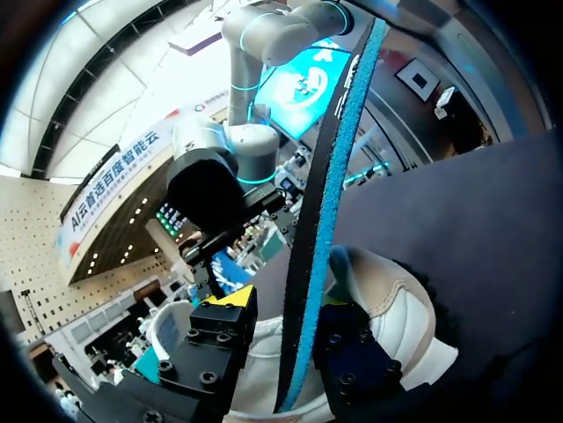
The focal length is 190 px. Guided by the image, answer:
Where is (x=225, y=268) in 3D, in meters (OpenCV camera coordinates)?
(-0.400, 0.386, 1.295)

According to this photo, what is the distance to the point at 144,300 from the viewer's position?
198.84 inches

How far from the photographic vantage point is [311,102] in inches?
50.02

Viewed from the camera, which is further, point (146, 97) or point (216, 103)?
point (216, 103)

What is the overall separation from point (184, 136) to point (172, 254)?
7912 millimetres

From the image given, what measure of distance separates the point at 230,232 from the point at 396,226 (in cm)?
25.5

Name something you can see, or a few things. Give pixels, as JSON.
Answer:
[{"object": "insole", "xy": [303, 292]}]

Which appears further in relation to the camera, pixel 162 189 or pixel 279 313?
pixel 162 189

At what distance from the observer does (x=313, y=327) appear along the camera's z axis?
57 mm

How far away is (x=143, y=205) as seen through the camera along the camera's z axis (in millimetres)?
5849

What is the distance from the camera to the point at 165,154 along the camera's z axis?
5491 millimetres

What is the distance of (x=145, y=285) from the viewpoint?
567.7 cm

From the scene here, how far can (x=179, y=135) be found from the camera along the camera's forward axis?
0.259 m

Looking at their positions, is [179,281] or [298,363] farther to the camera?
[179,281]

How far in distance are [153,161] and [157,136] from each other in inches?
42.70

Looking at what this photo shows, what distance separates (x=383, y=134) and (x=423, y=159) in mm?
998

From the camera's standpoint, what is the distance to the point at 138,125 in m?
4.475

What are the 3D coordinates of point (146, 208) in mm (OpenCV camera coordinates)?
(-5322, -298, 6049)
